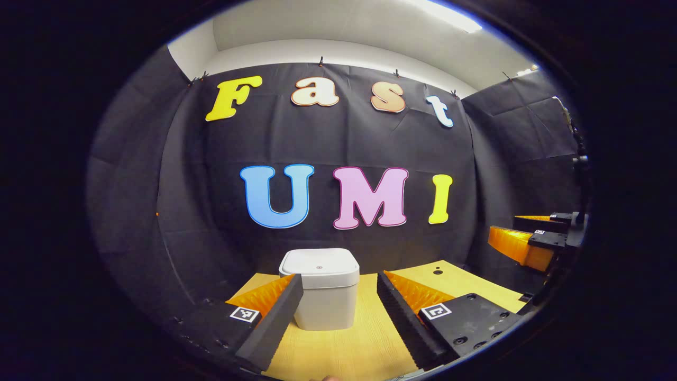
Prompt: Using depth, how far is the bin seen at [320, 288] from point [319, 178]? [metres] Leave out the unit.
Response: 0.510

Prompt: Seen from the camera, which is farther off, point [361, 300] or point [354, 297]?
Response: point [361, 300]

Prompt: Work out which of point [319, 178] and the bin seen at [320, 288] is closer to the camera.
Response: bin seen at [320, 288]

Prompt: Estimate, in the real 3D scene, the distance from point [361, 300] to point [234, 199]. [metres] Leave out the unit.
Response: 0.767

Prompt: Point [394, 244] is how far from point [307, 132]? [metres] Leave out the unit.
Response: 0.759

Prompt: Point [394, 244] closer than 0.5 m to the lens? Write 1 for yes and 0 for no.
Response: 0

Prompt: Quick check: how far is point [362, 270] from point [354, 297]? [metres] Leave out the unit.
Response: 0.467

